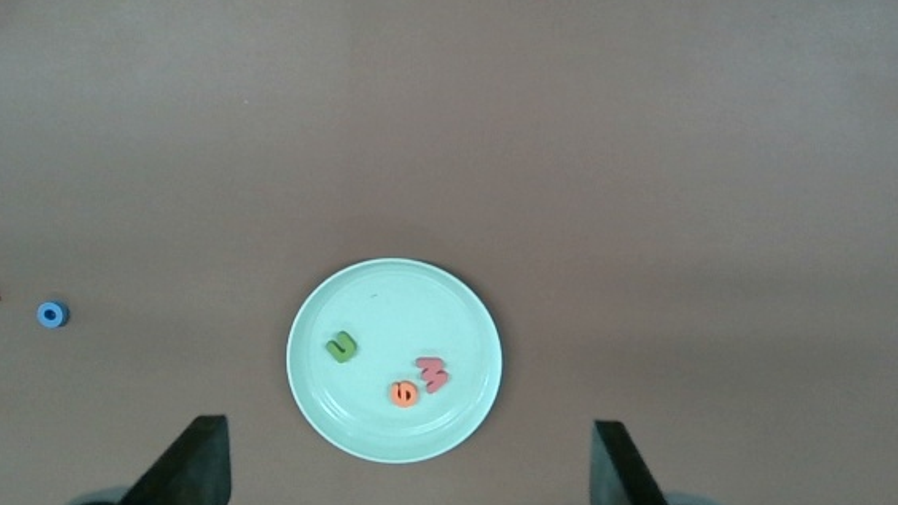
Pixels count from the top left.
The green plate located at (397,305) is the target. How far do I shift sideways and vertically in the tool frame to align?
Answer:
1.6 inches to the left / 3.0 inches down
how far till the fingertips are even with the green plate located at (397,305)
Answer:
16.0 inches
